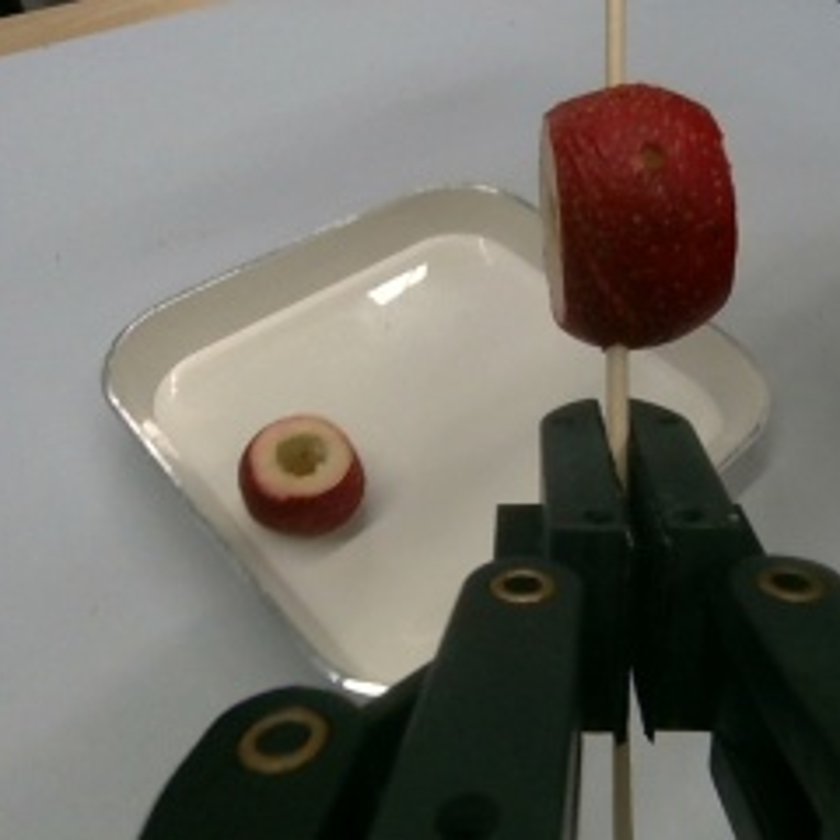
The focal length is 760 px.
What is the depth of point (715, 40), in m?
0.417
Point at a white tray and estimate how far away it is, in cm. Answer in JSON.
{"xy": [383, 327], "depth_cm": 25.0}
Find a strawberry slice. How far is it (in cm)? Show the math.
Pixel: (635, 166)
Opposite edges: (630, 84), (648, 343)
Size in pixels = sqrt((648 - 630)**2 + (343 - 84)**2) = 260 px
Actual size ~ 2.8 cm
Distance from the camera = focal length * actual size / size in pixels = 760 * 2.8 / 260 = 8.2 cm
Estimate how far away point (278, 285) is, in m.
0.248
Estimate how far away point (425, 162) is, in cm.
31.8
